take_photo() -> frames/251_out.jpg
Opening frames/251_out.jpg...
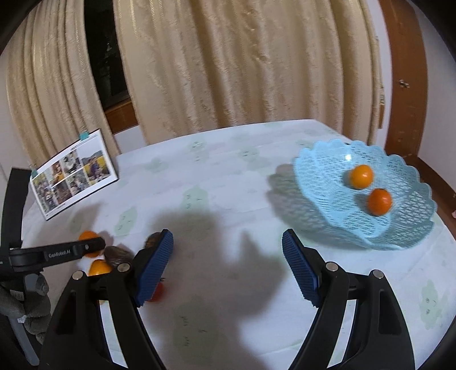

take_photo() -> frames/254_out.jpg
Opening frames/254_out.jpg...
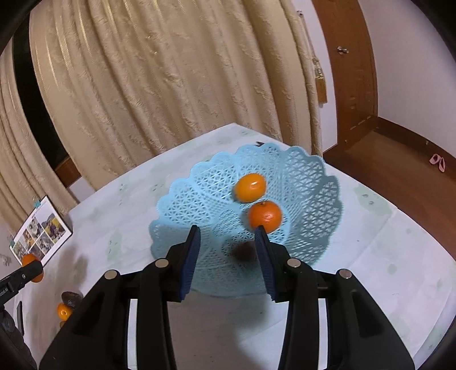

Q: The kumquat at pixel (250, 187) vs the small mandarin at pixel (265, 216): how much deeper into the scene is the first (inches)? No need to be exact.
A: Approximately 2 inches.
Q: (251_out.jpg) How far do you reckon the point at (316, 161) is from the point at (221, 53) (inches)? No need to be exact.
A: approx 19 inches
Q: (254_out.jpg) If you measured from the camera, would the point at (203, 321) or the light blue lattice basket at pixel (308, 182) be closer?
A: The point at (203, 321) is in front.
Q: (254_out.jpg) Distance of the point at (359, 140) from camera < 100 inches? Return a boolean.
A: True
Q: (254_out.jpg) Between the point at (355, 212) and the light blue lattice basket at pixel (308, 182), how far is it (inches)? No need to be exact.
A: Best guess: 3 inches.
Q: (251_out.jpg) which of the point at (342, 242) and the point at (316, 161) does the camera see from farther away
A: The farther one is the point at (316, 161).
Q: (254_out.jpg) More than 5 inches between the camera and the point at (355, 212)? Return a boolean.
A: True
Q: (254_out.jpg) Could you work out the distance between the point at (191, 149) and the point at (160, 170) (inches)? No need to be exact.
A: About 4 inches, straight-line.
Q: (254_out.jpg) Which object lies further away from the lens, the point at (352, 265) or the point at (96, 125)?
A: Probably the point at (96, 125).
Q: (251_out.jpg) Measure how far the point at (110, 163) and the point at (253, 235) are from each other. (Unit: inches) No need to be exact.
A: Approximately 15 inches.
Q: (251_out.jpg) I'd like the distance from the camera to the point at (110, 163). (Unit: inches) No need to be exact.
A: Estimated at 14 inches.
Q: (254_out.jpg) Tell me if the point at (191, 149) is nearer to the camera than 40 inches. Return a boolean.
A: True
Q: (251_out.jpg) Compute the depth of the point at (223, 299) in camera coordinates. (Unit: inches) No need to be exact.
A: Looks like 6 inches.
